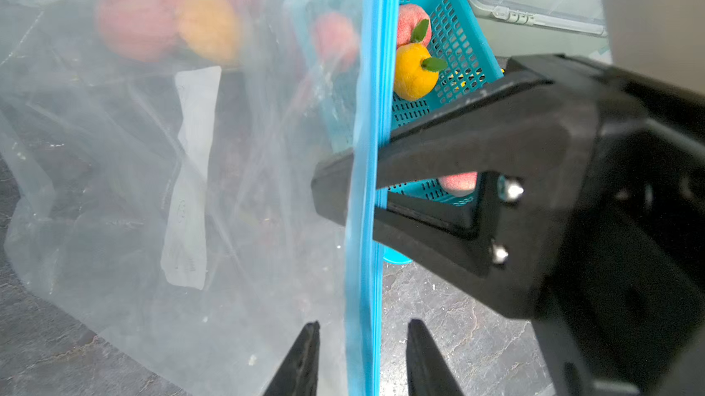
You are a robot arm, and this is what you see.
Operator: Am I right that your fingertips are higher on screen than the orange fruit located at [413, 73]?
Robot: no
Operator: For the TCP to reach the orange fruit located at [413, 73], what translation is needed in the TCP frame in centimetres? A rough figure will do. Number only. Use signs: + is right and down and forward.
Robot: (7, -4, 35)
